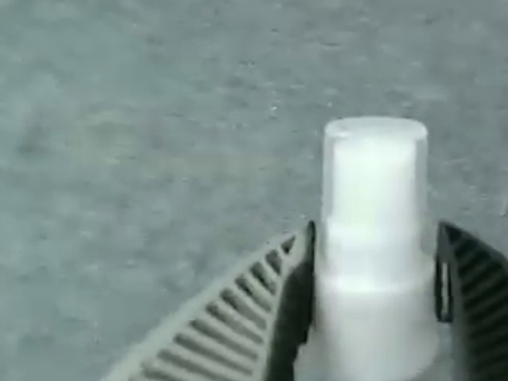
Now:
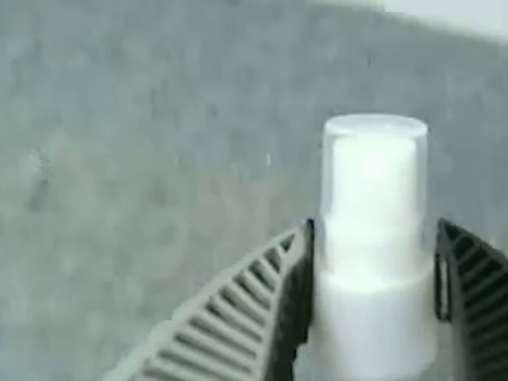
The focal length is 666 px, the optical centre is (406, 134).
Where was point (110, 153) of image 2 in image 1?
[104, 101]
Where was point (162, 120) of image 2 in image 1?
[158, 69]
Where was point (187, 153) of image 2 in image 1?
[184, 101]
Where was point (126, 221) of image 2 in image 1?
[121, 169]
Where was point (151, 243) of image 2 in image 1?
[148, 191]
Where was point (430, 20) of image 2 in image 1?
out of view
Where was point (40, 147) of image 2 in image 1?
[32, 96]
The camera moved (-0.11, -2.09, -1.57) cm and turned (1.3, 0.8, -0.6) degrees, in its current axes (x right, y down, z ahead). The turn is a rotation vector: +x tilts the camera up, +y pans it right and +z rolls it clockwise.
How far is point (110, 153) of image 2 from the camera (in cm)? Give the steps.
In image 1: (104, 101)
Lens distortion: small
With the camera's turn undone = (104, 101) rotated by (-1.3, -0.8, 0.6) degrees = (93, 113)
Disparity in y = 113 − 153 = -40 px
Pixels from centre = 113 − 134 = -21 px
Depth = (focal length × move down − pixels from centre × move ahead) / disparity = (666 × (-2.09) − (-21) × (-1.57)) / (-40) = (-1391.94 − 32.97) / (-40) = -1424.91 / (-40) = 35.6 cm
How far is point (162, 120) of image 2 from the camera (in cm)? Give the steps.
In image 1: (158, 69)
Lens distortion: small
With the camera's turn undone = (158, 69) rotated by (-1.3, -0.8, 0.6) degrees = (148, 81)
Disparity in y = 81 − 120 = -39 px
Pixels from centre = 81 − 134 = -53 px
Depth = (focal length × move down − pixels from centre × move ahead) / disparity = (666 × (-2.09) − (-53) × (-1.57)) / (-39) = (-1391.94 − 83.21) / (-39) = -1475.15 / (-39) = 37.8 cm
